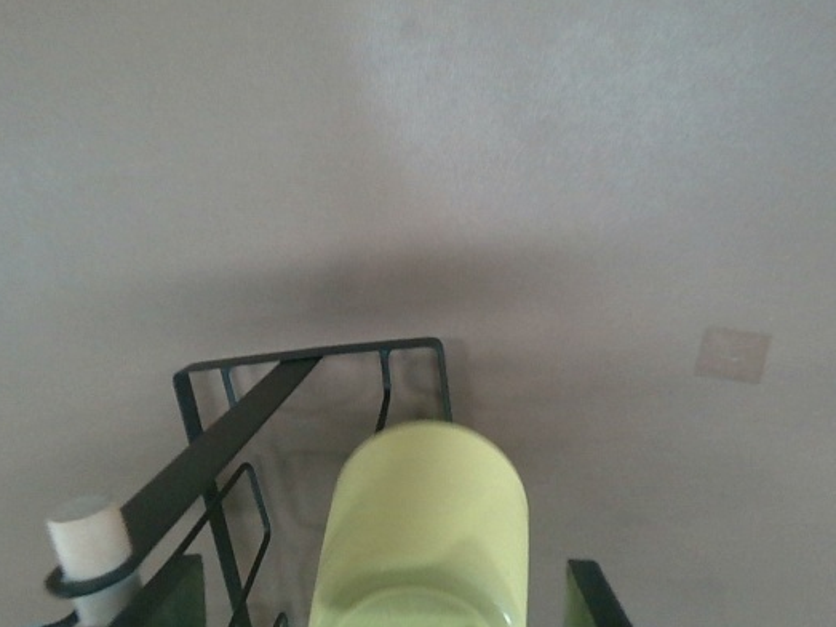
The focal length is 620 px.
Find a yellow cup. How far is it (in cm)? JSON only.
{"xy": [418, 616], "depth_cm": 15.1}
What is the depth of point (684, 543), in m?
0.307
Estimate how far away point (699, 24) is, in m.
0.247
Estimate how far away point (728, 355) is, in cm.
28.1
